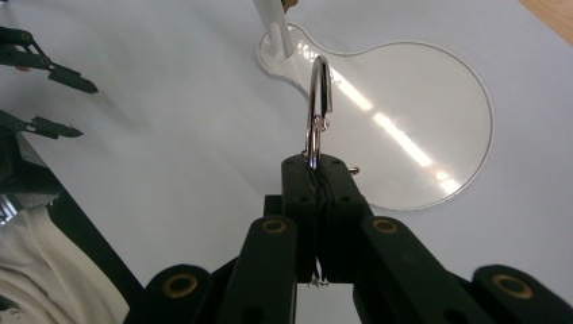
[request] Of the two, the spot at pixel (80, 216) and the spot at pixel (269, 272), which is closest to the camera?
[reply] spot at pixel (269, 272)
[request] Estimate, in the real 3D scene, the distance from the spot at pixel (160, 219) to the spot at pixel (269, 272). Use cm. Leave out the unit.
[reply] 32.1
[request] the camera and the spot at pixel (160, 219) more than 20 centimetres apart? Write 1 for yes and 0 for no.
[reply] 1
